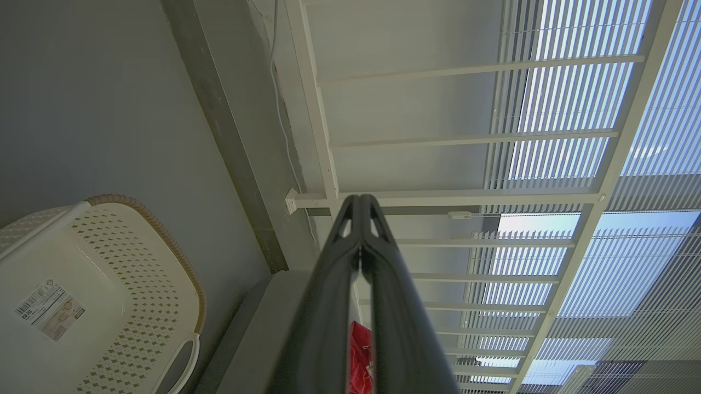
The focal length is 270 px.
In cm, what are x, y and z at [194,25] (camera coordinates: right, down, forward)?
(-33.2, -34.8, 55.7)

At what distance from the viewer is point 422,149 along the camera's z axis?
3.447ft

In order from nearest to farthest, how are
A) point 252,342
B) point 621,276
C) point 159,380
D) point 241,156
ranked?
point 159,380, point 252,342, point 241,156, point 621,276

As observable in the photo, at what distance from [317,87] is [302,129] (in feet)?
1.08

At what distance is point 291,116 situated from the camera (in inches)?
40.82

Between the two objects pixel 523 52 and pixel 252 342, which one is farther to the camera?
pixel 523 52

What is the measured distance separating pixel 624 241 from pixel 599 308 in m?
0.44

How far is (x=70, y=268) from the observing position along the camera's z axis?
37.3 centimetres

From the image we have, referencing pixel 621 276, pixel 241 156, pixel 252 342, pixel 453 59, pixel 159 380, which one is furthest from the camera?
pixel 621 276

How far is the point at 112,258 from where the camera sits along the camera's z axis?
415 mm

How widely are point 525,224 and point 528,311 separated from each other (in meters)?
0.43

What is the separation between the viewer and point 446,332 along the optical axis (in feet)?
4.30

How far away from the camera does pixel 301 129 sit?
105.6 centimetres

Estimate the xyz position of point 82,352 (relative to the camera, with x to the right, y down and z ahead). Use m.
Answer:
(-0.406, 0.252, 0.377)

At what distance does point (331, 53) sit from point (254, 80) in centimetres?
30.0

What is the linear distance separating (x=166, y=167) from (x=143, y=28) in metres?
0.28

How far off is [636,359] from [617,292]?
27.29 inches

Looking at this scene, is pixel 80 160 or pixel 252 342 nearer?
pixel 80 160

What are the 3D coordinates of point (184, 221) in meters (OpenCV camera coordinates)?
(-0.371, 0.077, 0.593)

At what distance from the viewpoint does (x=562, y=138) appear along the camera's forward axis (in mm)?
798

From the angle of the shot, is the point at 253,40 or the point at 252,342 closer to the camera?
the point at 252,342

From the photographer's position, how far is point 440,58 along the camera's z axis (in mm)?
871

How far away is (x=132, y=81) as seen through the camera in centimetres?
47.9
